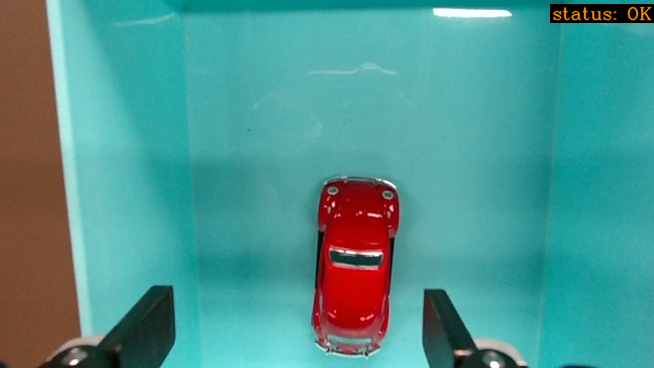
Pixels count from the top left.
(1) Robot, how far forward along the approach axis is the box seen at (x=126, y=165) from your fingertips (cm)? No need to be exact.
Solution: 5cm
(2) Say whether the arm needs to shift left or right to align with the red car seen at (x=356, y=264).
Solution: Right
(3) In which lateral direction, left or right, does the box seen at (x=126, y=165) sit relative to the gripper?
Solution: Left
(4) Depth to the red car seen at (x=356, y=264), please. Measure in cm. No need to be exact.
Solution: 22cm
